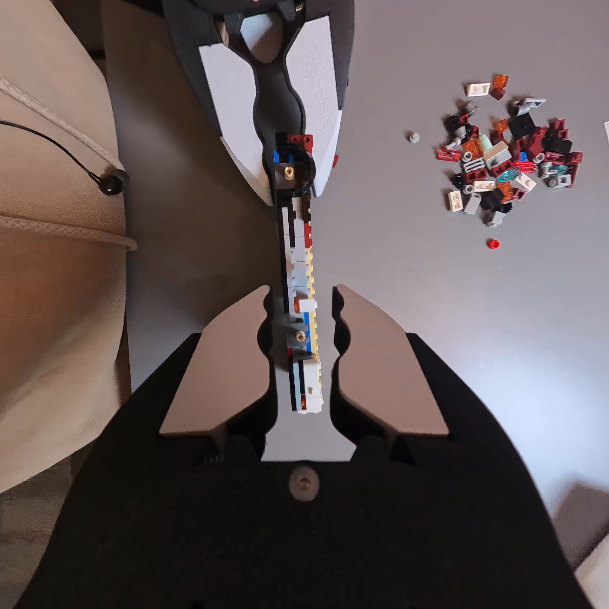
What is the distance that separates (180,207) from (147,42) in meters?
0.142

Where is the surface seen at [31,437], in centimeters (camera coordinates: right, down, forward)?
(-19.9, 9.7, 18.6)

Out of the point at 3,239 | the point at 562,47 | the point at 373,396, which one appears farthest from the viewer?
the point at 562,47

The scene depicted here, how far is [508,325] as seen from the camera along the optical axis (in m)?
0.225

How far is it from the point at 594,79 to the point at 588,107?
23 millimetres

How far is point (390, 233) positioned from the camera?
0.735ft

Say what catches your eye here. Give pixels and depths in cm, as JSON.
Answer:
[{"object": "model", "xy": [298, 257], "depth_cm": 16.1}]

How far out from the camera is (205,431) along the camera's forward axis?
6.2 centimetres

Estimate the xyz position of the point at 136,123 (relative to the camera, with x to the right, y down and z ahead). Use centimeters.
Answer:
(-14.7, -15.8, 22.4)

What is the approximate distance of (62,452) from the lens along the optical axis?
0.713ft

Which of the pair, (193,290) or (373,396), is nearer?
(373,396)

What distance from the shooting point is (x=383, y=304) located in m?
0.227

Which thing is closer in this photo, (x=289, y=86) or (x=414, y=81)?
(x=289, y=86)

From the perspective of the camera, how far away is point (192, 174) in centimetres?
22.5

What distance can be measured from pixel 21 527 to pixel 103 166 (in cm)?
168.8

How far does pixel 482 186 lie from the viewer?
215mm

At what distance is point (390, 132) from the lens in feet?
0.720

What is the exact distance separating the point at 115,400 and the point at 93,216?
0.555 feet
